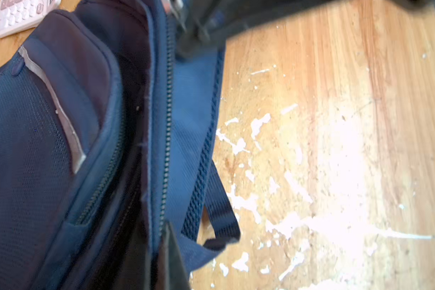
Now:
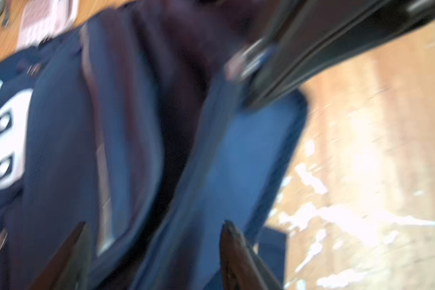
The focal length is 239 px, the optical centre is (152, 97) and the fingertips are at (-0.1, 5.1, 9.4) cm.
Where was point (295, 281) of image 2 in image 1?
[277, 289]
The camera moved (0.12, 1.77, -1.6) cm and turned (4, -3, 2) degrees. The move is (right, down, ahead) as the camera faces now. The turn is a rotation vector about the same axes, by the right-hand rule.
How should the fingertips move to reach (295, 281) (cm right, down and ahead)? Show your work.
In image 1: (277, 289)
Lens distortion: small
With the camera's turn undone = (277, 289) rotated by (-4, 3, -2) degrees = (310, 320)
Parallax in y = 320 - 281 = 39 px
Pixels from centre = 320 - 97 = 223 px
Depth = (focal length * move down - pixels from centre * move ahead) / parallax = (239 * 1.77 - 223 * (-1.6)) / 39 = (423.03 - (-356.8)) / 39 = 779.83 / 39 = 20.0 cm
Right of the camera ≈ 11.9 cm
Down from the camera ≈ 14.5 cm
Offset = (right, down, depth) - fingertips = (11.9, 14.5, 20.0) - (-0.1, 5.1, 9.4) = (12.0, 9.4, 10.6) cm
Between the fingers? no
